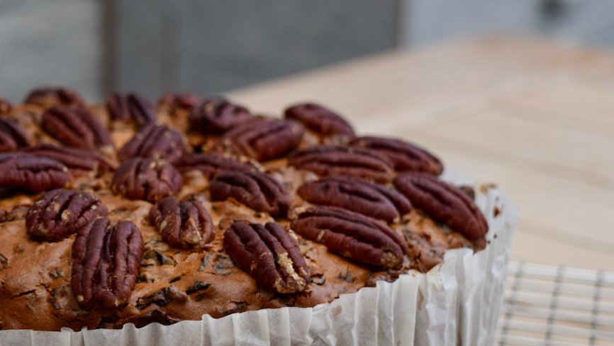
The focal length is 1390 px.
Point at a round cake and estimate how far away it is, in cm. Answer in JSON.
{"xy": [128, 212], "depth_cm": 39.5}
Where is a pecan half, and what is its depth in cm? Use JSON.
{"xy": [352, 235], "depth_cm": 38.5}
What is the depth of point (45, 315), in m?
0.369
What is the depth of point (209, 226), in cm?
38.5
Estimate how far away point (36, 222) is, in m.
0.382
